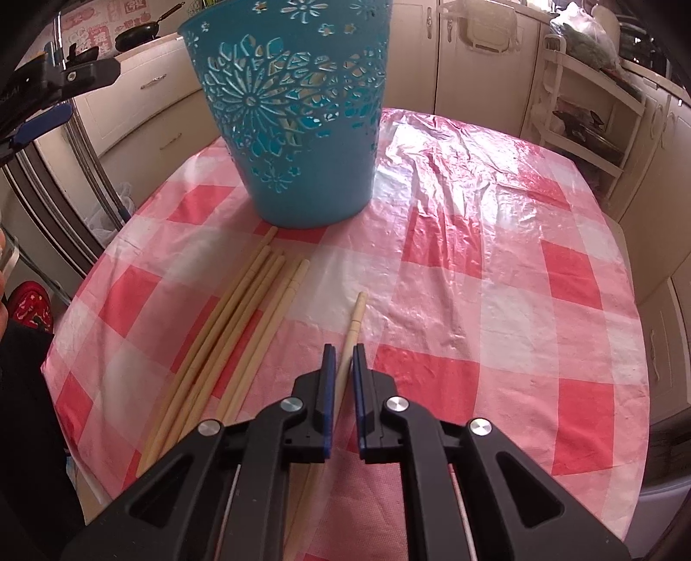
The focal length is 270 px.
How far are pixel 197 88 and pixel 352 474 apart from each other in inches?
59.89

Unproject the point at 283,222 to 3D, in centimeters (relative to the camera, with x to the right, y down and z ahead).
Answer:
(-4.4, -4.8, 18.2)

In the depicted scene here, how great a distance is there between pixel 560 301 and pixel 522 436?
0.096m

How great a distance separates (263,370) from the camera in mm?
128

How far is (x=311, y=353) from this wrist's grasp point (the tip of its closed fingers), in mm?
19

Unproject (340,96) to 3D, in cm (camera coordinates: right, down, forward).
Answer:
(-0.2, -9.7, 10.9)

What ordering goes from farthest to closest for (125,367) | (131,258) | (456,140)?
(456,140)
(131,258)
(125,367)

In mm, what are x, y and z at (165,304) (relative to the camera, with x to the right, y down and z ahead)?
(-126, 11, 156)

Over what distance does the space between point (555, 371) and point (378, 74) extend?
0.195 m

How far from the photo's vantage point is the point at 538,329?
12.8 centimetres

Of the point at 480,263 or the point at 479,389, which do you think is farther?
the point at 480,263

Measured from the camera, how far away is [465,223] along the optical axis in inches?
7.09

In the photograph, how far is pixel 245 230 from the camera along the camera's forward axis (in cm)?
19.1

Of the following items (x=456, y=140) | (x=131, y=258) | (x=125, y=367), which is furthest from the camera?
(x=456, y=140)

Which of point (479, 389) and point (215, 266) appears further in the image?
point (215, 266)

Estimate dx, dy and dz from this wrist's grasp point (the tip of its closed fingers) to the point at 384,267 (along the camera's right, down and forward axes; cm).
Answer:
(2.3, -5.0, 3.3)

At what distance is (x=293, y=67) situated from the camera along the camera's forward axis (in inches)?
3.43

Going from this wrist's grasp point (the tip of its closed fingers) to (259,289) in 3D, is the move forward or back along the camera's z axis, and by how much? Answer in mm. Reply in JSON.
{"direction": "forward", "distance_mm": 28}

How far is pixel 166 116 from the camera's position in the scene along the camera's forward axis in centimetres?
81.3

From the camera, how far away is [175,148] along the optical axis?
0.963 m

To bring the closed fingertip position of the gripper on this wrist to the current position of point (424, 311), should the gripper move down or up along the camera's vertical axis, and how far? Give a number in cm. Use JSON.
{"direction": "up", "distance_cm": 2.4}

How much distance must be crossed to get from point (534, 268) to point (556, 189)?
0.143 meters

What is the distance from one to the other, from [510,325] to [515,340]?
1.0 centimetres

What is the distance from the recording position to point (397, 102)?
0.890 metres

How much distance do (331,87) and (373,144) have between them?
2.37 inches

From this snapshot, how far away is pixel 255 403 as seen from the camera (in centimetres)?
11.8
